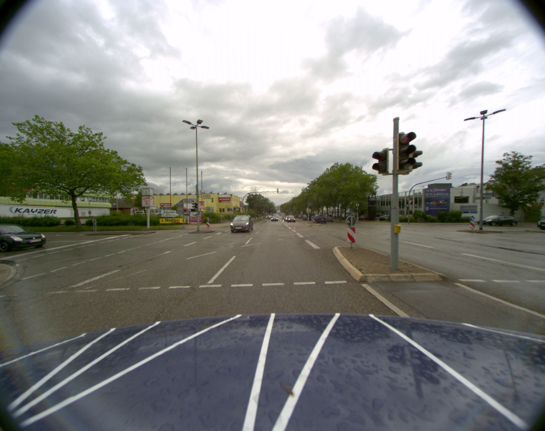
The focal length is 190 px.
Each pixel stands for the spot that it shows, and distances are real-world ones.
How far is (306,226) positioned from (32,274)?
22374 millimetres

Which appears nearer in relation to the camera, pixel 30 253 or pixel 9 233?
pixel 30 253

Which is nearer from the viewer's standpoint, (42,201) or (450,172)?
(450,172)

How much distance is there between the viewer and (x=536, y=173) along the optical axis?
28885 millimetres

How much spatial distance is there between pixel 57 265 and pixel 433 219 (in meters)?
42.5

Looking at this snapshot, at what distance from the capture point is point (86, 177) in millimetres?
22584

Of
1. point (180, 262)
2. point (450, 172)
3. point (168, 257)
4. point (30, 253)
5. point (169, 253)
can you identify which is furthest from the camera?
point (450, 172)

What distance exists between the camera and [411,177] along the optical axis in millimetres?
4378

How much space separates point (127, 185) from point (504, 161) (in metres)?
55.9

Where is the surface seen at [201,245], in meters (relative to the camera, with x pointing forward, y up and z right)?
(11.15, -1.63, -4.20)

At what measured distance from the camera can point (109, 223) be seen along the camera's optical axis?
87.7 feet

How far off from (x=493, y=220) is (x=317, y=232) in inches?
1067

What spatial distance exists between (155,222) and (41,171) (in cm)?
1192

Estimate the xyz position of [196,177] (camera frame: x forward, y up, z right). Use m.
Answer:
(18.04, 3.81, -7.23)

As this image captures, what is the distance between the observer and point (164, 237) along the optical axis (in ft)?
50.6

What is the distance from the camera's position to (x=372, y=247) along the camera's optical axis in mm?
9239

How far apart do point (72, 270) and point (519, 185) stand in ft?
165

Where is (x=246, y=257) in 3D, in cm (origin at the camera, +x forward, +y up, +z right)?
(762, -160, -109)

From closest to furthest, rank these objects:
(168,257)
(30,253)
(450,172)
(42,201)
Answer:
(168,257) → (30,253) → (450,172) → (42,201)

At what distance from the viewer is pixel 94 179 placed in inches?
828

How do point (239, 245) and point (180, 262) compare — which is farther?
point (239, 245)

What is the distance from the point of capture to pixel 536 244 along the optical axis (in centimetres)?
1001

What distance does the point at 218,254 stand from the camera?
8570 millimetres
